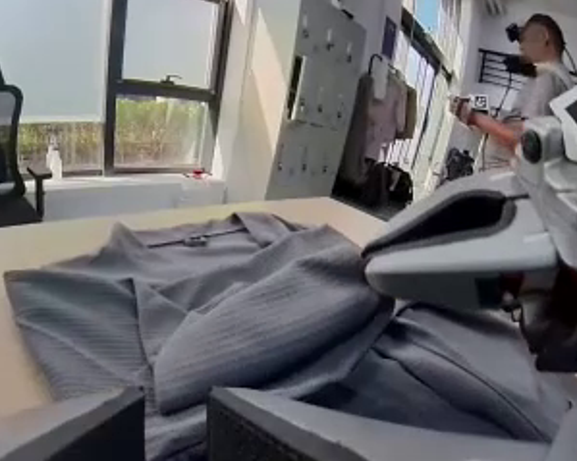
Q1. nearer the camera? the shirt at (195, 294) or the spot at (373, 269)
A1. The spot at (373, 269).

